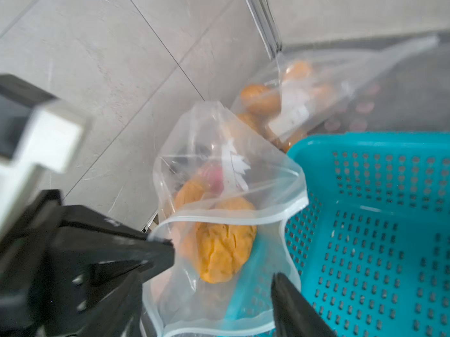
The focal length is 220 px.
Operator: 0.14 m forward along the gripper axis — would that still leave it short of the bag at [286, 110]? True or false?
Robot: True
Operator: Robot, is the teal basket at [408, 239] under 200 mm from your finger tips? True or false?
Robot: False
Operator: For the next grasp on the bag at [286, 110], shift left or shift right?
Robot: right
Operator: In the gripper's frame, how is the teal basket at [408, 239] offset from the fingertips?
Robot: 0.232 m to the right, 0.104 m down and 0.127 m forward
